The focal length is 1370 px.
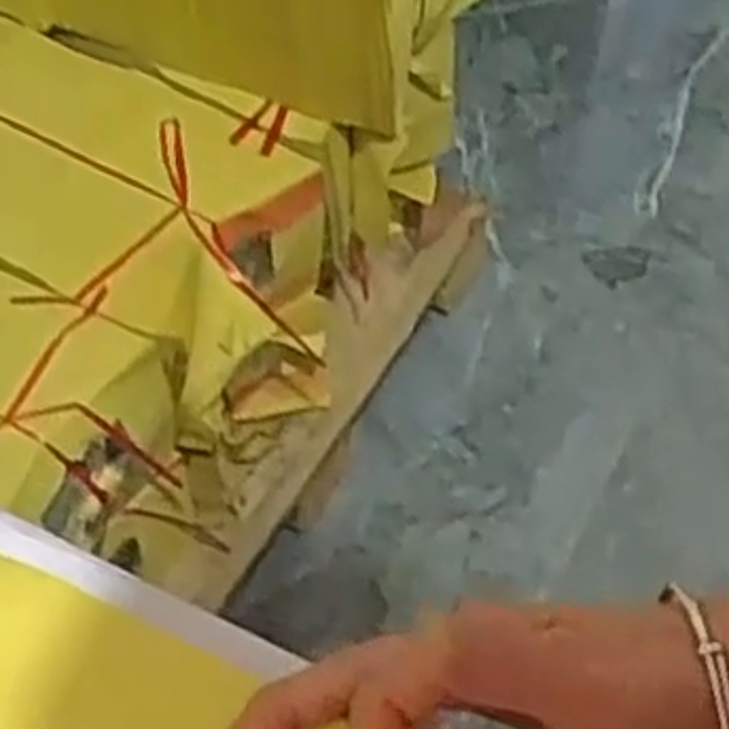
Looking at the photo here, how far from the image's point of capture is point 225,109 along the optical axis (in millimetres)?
1234

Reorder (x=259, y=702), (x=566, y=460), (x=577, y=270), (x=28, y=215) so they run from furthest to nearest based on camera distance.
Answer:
1. (x=577, y=270)
2. (x=566, y=460)
3. (x=28, y=215)
4. (x=259, y=702)

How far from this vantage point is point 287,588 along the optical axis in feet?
4.734

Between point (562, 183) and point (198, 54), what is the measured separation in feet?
2.402

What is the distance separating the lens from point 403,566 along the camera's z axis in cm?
147.8

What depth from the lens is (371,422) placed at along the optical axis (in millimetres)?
1505

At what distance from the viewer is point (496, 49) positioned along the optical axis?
193.8 centimetres

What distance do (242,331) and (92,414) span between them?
145mm

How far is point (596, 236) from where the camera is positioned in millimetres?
1741

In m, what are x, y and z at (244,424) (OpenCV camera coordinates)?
(-0.120, 0.060, 1.388)

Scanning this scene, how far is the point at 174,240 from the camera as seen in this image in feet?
3.641

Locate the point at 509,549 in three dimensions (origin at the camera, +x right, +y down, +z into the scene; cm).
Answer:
(15.5, 19.8, 146.4)

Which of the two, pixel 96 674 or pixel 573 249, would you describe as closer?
pixel 96 674

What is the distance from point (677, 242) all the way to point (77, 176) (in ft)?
2.743

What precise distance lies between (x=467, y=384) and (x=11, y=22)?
62.3 cm

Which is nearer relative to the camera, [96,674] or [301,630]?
[96,674]

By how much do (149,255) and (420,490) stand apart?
0.524m

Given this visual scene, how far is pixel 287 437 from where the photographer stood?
4.623ft

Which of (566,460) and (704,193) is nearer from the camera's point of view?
(566,460)

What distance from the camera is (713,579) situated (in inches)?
58.26

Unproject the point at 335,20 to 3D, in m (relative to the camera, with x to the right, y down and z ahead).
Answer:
(-0.024, -0.287, 1.137)

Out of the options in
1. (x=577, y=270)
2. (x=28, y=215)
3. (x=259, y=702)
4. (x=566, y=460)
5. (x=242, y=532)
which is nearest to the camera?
(x=259, y=702)

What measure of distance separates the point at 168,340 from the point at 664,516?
65.1 cm
